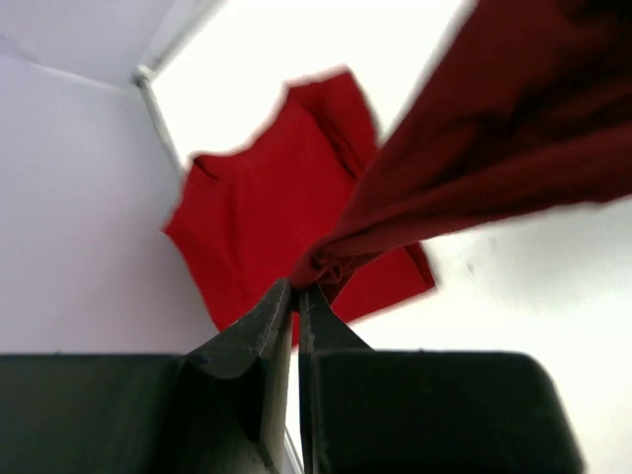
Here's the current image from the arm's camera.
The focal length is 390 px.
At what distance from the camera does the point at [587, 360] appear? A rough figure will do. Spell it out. Thirty centimetres
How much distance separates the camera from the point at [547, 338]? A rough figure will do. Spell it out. Thirty-one centimetres
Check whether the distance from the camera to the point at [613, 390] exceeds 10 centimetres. Yes
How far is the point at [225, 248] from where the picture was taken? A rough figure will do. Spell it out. Forty-four centimetres
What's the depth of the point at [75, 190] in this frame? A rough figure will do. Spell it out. Forty-four centimetres
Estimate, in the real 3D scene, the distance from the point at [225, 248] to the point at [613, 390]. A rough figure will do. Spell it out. Thirty-eight centimetres
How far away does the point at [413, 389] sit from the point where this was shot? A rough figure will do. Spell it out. Three centimetres
